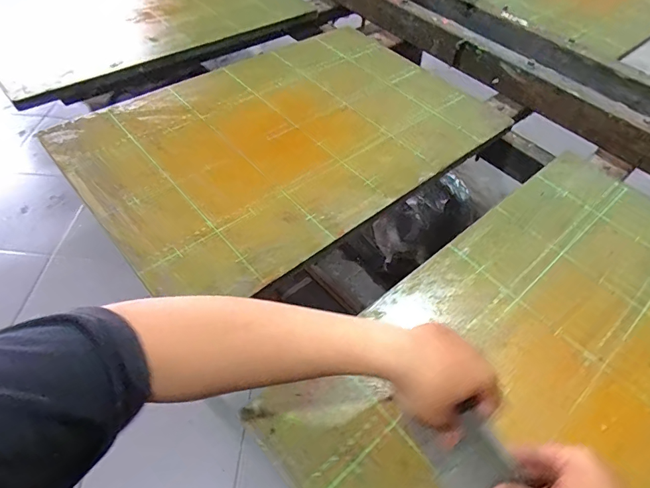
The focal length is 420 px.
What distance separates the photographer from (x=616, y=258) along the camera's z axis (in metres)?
0.506

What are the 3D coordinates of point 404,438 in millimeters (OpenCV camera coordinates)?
(70, 169, 364)

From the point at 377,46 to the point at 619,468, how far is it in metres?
0.712

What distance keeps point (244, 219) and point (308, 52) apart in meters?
0.403

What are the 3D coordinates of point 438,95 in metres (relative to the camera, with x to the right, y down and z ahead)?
(0.191, -0.251, 0.709)

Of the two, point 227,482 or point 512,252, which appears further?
point 227,482

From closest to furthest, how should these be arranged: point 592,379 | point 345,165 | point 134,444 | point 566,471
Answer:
point 566,471 → point 592,379 → point 345,165 → point 134,444

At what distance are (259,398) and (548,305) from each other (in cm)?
32.1

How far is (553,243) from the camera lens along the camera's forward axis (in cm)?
51.4

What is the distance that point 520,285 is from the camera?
18.63 inches

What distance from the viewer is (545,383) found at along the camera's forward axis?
0.408 metres

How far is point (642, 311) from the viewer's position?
461 millimetres

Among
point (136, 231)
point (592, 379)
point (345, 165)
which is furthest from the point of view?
point (345, 165)

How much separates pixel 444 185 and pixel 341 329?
85.4 cm

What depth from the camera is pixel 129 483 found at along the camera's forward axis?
1077 mm

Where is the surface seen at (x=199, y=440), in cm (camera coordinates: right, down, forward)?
(-33.8, 53.2, 113.3)

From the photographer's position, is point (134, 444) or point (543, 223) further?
point (134, 444)

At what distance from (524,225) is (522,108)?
0.994 feet

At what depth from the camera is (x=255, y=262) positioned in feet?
1.545

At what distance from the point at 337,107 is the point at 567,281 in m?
0.411

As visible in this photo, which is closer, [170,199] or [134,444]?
[170,199]

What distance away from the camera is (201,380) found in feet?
0.919

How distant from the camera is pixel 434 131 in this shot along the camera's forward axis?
63.7 cm
